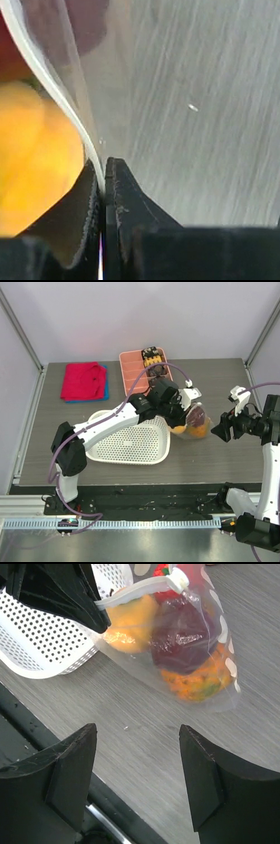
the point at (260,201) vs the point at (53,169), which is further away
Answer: The point at (260,201), it's more distant.
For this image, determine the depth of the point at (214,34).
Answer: Roughly 350 mm.
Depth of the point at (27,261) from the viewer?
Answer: Estimated at 34 mm.
